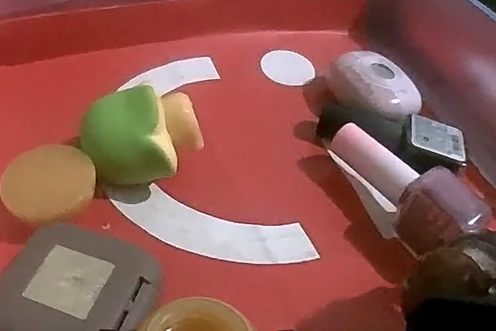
To push the green toy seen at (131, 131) aside, should the gripper travel along the right or left part of the frame?
A) right
B) left

B

Is the green toy closest to the right or left edge of the photo?
A) left
B) right

A

